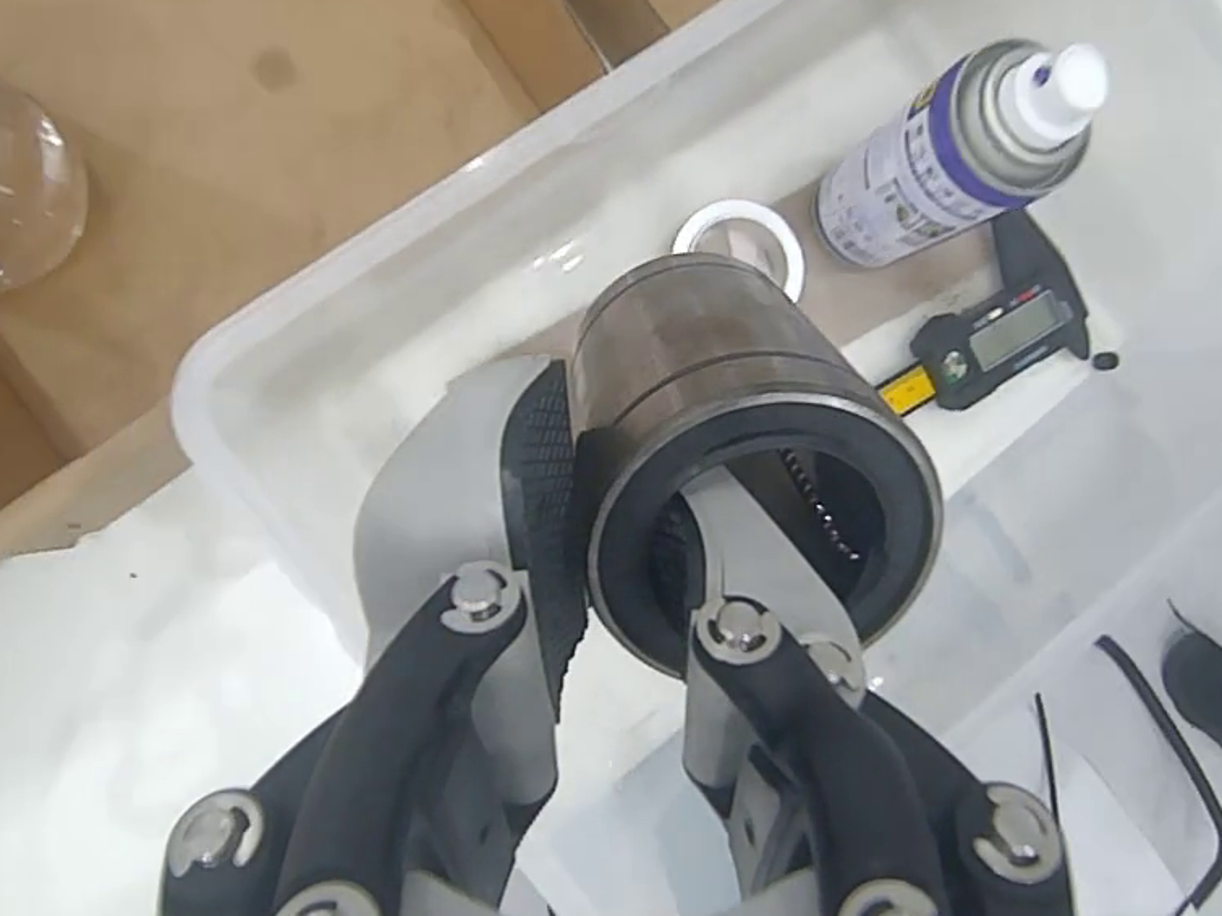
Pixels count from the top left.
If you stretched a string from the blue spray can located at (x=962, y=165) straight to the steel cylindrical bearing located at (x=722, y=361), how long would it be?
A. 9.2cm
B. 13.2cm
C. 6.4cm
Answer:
B
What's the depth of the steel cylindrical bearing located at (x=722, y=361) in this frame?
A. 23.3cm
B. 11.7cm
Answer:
B
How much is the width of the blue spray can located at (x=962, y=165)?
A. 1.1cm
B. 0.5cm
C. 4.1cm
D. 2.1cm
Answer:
C
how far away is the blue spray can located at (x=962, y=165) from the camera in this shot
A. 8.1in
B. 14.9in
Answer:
A
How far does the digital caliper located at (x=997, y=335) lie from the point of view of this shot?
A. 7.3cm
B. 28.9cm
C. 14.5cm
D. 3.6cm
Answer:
B
